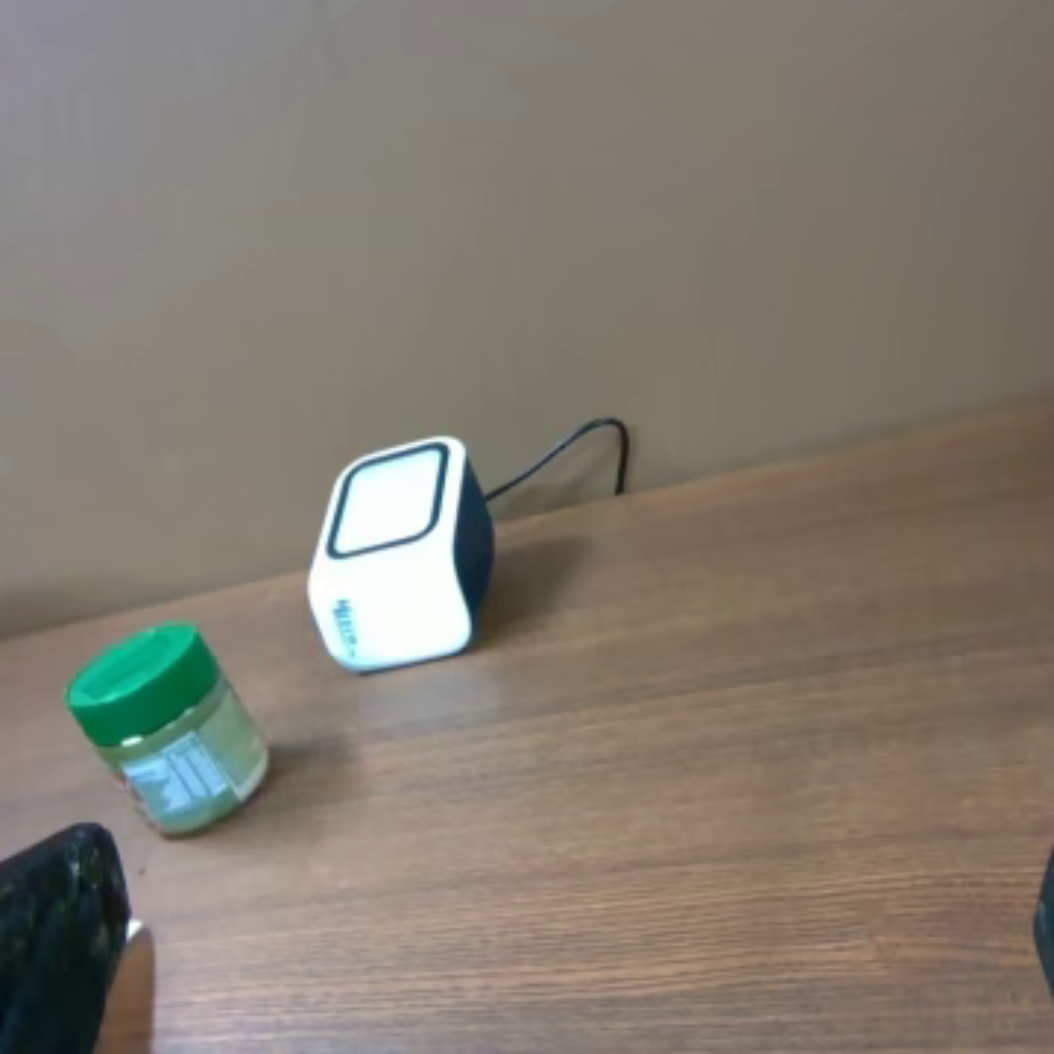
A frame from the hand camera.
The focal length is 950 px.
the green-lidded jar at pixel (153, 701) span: 10 cm
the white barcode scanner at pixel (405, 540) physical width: 11 cm
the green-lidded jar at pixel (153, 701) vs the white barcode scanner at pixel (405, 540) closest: the green-lidded jar
